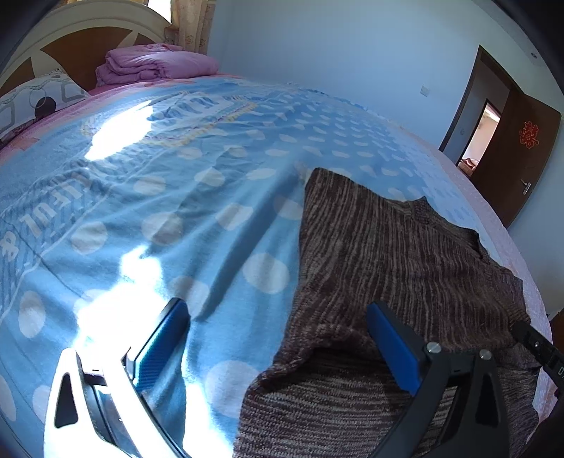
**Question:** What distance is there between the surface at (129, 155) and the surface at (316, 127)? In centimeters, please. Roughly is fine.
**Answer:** 36 cm

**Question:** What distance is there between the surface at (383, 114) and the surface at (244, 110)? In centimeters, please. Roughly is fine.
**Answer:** 200 cm

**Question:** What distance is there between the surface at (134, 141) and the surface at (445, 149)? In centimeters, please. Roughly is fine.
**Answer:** 451 cm

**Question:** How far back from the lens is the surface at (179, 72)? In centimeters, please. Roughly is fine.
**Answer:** 65 cm

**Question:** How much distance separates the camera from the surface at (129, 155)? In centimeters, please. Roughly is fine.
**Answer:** 19 cm

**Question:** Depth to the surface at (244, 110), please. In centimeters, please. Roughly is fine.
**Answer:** 37 cm

